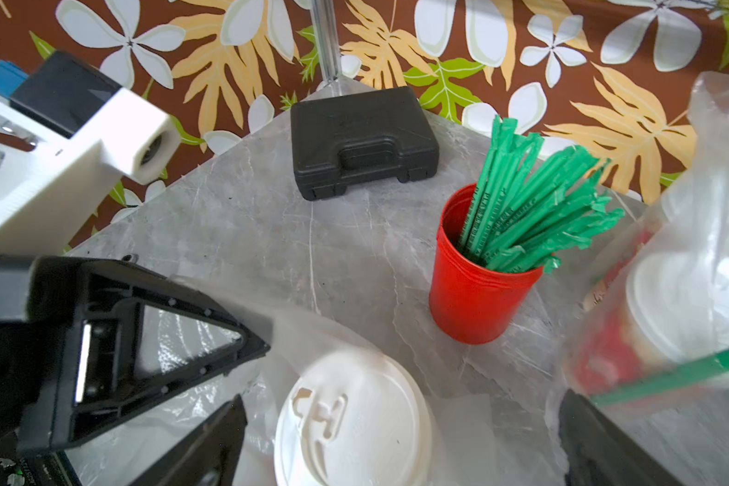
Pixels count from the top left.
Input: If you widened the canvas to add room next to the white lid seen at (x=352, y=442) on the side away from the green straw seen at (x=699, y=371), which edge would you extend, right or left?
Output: left
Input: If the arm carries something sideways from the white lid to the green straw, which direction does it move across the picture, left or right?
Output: right
